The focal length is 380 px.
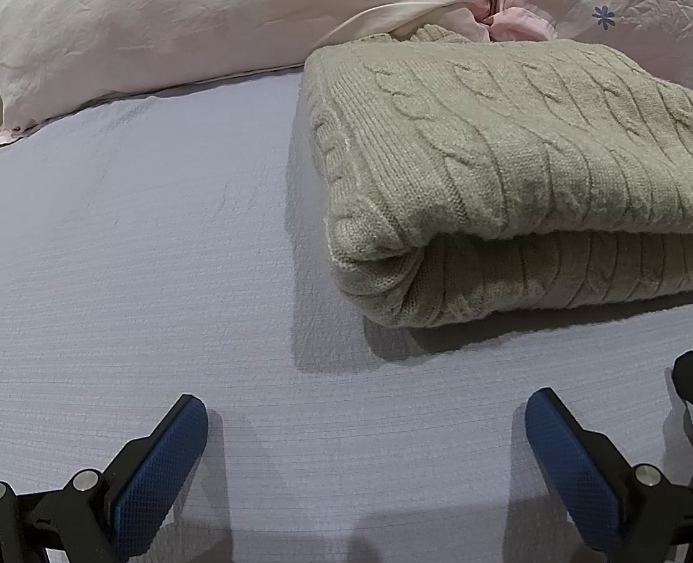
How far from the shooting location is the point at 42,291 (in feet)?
0.49

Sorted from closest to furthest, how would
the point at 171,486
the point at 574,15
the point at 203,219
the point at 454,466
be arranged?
the point at 171,486, the point at 454,466, the point at 203,219, the point at 574,15

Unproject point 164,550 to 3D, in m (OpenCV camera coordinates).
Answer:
(-0.060, 0.085, 0.091)

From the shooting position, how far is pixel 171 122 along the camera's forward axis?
232mm

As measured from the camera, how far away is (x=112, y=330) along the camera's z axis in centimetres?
13.7

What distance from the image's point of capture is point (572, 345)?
0.13 m

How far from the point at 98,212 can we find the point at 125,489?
0.17 meters

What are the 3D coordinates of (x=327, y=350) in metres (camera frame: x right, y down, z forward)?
(-0.007, 0.023, 0.130)

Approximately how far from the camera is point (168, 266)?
0.509 feet

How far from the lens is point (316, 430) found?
114mm

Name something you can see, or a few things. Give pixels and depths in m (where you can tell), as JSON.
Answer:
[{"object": "beige cable-knit sweater", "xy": [542, 176]}, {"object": "lilac bed sheet", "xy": [89, 288], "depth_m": 0.151}]

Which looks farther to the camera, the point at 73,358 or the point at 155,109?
the point at 155,109

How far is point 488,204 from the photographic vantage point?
95 mm

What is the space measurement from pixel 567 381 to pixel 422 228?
84 millimetres

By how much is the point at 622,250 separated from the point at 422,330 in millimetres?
85

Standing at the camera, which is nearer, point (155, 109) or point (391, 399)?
point (391, 399)

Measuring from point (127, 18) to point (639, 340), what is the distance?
400mm

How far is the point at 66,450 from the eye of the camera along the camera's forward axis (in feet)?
0.35
